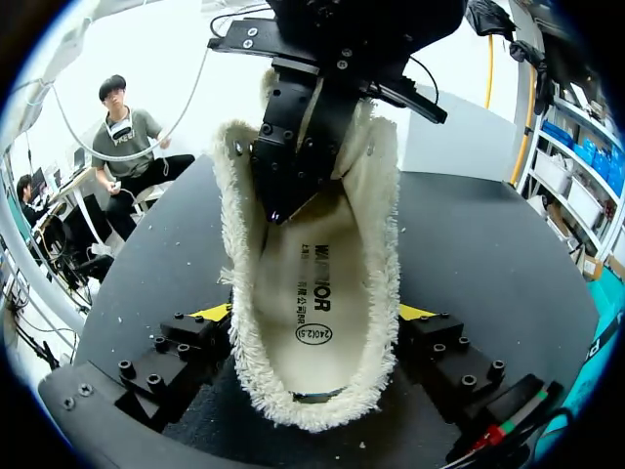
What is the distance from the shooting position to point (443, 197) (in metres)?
0.234

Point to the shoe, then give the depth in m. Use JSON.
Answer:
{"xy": [376, 245], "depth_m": 0.093}

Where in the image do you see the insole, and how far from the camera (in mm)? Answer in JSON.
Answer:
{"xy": [312, 294], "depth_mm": 108}

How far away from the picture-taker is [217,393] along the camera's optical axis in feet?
0.255

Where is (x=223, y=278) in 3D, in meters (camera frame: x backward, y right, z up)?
(-0.135, -0.065, -0.033)

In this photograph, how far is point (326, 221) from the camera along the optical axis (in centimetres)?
13.5

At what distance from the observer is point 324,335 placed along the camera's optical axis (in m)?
0.092

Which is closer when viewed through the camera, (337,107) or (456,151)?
(337,107)

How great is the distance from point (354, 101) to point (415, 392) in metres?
0.161

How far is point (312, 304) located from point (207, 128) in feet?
5.310

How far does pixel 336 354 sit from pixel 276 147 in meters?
0.109

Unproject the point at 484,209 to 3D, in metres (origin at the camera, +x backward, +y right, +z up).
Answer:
(-0.217, 0.243, 0.033)

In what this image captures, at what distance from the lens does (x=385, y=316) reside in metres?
0.077

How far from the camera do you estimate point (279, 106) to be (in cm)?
9.3

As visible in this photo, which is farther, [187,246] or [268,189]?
[187,246]

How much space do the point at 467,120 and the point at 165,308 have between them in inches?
17.40

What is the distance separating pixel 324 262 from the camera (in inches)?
4.76

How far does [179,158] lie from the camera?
44.42 inches

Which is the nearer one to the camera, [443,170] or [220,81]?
[443,170]
